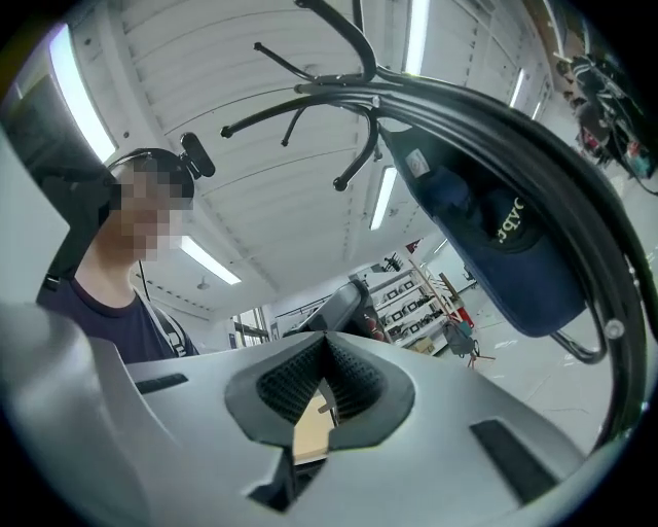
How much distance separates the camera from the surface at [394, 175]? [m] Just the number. 1.69
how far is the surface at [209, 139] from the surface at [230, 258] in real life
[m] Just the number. 1.68
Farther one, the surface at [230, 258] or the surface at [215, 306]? surface at [215, 306]
